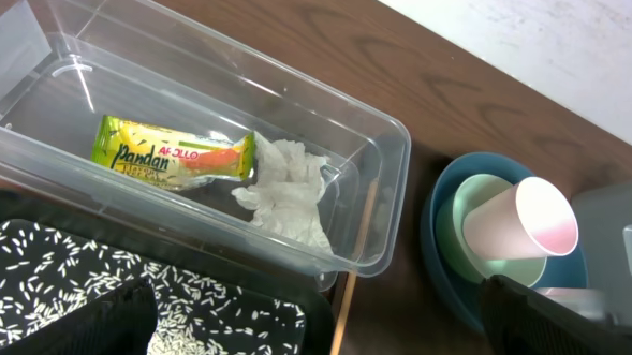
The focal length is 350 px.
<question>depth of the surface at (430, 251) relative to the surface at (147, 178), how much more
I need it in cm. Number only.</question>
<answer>4.4</answer>
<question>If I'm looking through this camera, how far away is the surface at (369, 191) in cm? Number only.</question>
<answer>30.6</answer>
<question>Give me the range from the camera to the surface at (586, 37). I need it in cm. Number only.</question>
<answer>47.3</answer>
